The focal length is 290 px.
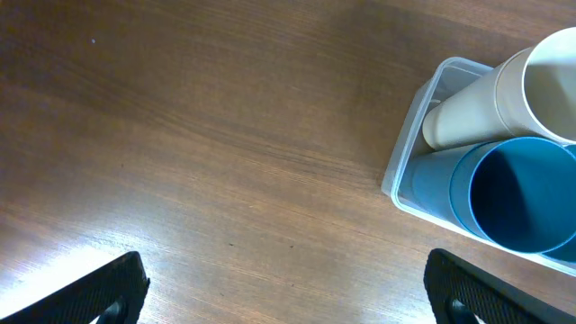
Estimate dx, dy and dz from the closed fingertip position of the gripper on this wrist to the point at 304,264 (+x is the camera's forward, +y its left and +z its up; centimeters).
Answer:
(33.9, -2.5, -11.7)

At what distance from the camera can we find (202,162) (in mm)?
446

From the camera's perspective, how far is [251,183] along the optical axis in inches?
17.35

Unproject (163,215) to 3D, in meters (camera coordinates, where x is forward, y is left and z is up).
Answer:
(0.449, 0.193, -0.081)

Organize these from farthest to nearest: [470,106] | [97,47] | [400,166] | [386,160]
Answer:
[97,47] → [386,160] → [400,166] → [470,106]

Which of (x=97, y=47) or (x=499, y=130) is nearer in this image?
(x=499, y=130)

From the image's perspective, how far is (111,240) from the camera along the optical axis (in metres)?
0.453

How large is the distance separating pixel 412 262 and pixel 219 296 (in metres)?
0.293

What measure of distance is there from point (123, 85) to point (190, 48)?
0.121 m

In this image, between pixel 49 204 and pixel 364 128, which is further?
pixel 49 204

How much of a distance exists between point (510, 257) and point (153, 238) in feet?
1.740

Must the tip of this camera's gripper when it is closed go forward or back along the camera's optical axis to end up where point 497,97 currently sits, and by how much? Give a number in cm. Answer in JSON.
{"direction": "forward", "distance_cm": 14.5}

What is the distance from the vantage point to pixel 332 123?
1.426 feet

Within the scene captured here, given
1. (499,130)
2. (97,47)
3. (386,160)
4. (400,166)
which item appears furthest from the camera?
(97,47)

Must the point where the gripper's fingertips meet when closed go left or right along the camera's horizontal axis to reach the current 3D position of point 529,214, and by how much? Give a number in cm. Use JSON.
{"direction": "right", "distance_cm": 21.7}

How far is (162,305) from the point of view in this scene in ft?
1.466

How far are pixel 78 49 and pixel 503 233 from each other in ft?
2.017

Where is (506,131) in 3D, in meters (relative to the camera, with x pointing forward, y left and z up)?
(0.245, -0.184, 0.026)

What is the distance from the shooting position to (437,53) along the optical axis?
427mm

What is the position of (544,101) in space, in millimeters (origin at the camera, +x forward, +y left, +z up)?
(272, -241, 58)

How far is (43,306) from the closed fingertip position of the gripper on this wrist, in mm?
61

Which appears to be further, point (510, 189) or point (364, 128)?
point (364, 128)

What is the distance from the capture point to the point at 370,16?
434mm

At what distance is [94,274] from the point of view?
75mm

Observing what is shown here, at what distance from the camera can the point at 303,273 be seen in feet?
1.426

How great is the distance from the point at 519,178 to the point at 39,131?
25.56 inches

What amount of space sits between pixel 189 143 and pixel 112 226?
179mm
